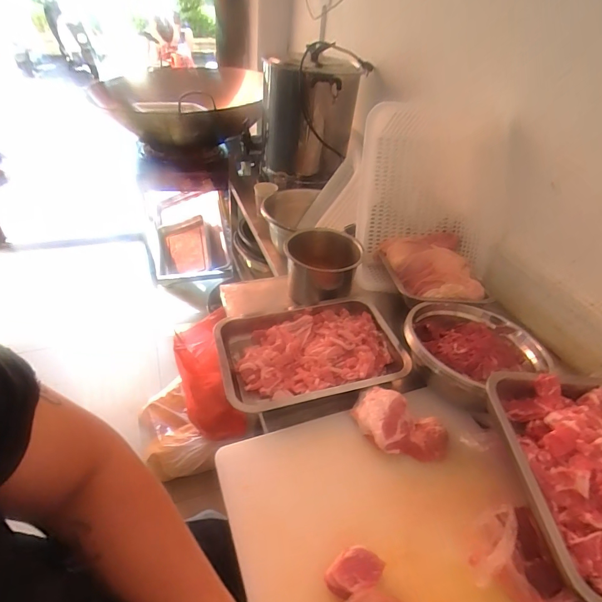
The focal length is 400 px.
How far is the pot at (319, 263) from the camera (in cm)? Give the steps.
Endpoints: (315, 228), (315, 304)
Actual size ≈ 15.8 cm
Size in pixels = 304 - 228 = 76 px
Distance = focal length · actual size / size in pixels = 400 · 15.8 / 76 = 83.2 cm
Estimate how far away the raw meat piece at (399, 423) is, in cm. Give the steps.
Endpoints: (359, 398), (441, 458)
Actual size ≈ 14.7 cm
Size in pixels = √((441 - 359)² + (458 - 398)²) = 102 px
Distance = focal length · actual size / size in pixels = 400 · 14.7 / 102 = 57.6 cm
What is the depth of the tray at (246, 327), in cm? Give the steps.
Endpoints: (223, 385), (408, 353)
Actual size ≈ 32.8 cm
Size in pixels = √((408 - 223)² + (385 - 353)²) = 188 px
Distance = focal length · actual size / size in pixels = 400 · 32.8 / 188 = 69.8 cm
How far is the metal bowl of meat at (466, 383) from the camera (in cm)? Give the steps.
Endpoints: (412, 358), (552, 358)
Actual size ≈ 24.1 cm
Size in pixels = 552 - 412 = 140 px
Distance = focal length · actual size / size in pixels = 400 · 24.1 / 140 = 68.9 cm
